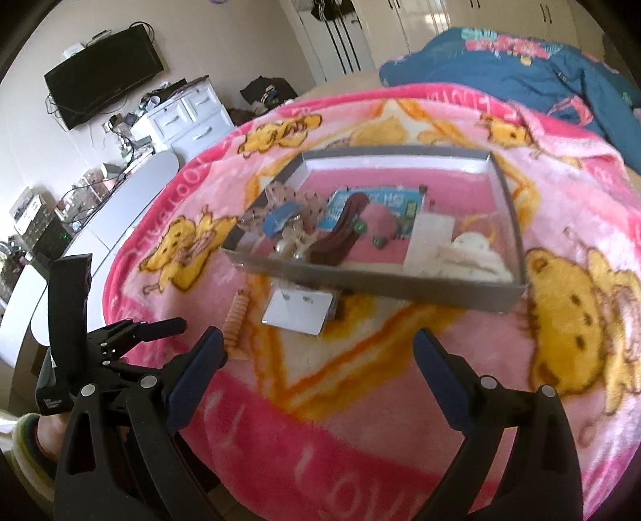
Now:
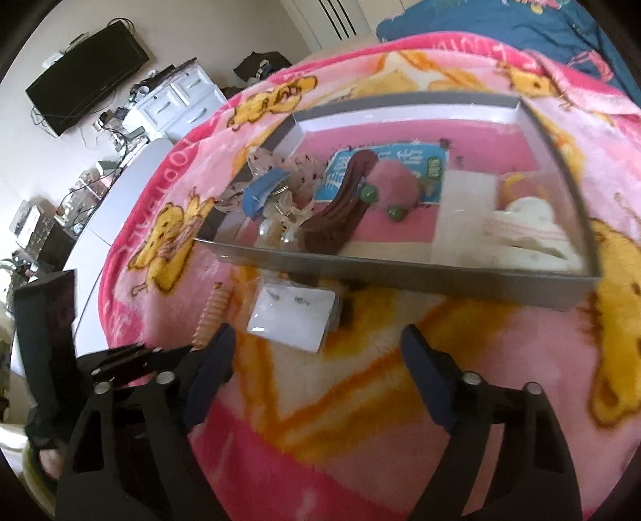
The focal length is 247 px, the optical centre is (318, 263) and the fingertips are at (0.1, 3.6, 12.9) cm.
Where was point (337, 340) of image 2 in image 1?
[332, 328]
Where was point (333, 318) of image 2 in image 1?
[330, 311]
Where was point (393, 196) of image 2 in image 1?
[377, 230]
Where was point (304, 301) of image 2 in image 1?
[310, 300]
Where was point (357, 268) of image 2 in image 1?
[349, 278]
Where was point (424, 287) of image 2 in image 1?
[396, 293]
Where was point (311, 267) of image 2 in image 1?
[314, 277]
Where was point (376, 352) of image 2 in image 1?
[361, 336]
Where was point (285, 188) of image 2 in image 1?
[297, 217]
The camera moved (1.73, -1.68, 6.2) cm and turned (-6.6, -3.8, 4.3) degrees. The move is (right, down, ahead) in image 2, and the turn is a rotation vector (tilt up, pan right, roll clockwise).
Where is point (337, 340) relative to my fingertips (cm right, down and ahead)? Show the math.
Match in image 1: (332, 328)
Lens distortion: small
Without the rotation = (332, 328) rotated by (6.6, 3.8, -4.3) degrees = (352, 297)
Parallax in y = 297 - 340 = -43 px
Pixels from centre = 297 - 263 = 34 px
Depth = (focal length * move down - pixels from centre * move ahead) / parallax = (247 * (-1.68) - 34 * 6.2) / (-43) = (-414.96 - 210.8) / (-43) = -625.76 / (-43) = 14.6 cm
Right of the camera: about 1.1 cm
Down from the camera: about 4.7 cm
Offset = (right, down, depth) - fingertips = (1.1, 4.7, 14.6) - (0.1, 3.6, 12.9) = (1.0, 1.1, 1.7) cm
Between the fingers? maybe
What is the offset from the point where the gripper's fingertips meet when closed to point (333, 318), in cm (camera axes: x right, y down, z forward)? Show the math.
Match in image 1: (330, 311)
Lens distortion: small
Without the rotation = (330, 311) rotated by (6.6, 3.8, -4.3) degrees = (349, 281)
Parallax in y = 281 - 318 = -37 px
Pixels from centre = 281 - 263 = 18 px
Depth = (focal length * move down - pixels from centre * move ahead) / parallax = (247 * (-1.68) - 18 * 6.2) / (-37) = (-414.96 - 111.6) / (-37) = -526.56 / (-37) = 14.2 cm
Right of the camera = (x - centre x) * depth / focal length = (333 - 318) * 14.2 / 247 = 0.9 cm
Down from the camera = (y - centre y) * depth / focal length = (318 - 263) * 14.2 / 247 = 3.2 cm
Offset = (right, down, depth) - fingertips = (0.9, 3.2, 14.2) - (0.1, 3.6, 12.9) = (0.8, -0.4, 1.3) cm
Between the fingers? maybe
